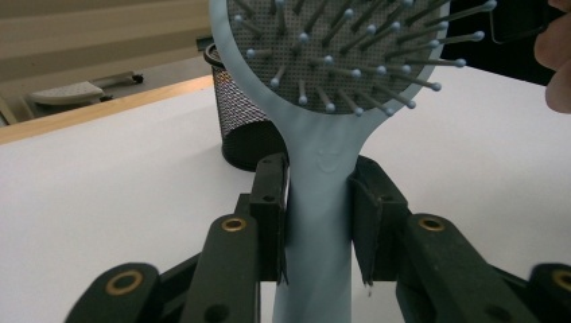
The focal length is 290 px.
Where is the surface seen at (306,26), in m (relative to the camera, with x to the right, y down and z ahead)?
(0.005, -0.036, 0.077)

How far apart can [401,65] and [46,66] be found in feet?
4.709

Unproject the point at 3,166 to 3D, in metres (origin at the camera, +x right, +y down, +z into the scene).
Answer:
(-0.269, 0.004, 0.277)

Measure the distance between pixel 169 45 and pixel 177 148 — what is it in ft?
4.075

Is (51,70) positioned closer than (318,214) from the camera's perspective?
No

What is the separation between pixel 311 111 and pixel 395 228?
3.9cm

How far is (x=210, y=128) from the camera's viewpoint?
0.332 metres

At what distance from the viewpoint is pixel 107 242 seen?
0.206 metres

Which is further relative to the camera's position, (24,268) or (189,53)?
(189,53)

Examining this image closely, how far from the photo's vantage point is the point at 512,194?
24.4cm

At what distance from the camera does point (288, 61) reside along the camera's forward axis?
8.1 centimetres

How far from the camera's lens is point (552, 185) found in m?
0.252

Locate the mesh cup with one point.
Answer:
(236, 121)

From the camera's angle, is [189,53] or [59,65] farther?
[189,53]

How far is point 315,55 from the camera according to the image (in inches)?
3.15

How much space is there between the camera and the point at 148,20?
1.238 metres

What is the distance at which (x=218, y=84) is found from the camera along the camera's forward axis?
9.49 inches
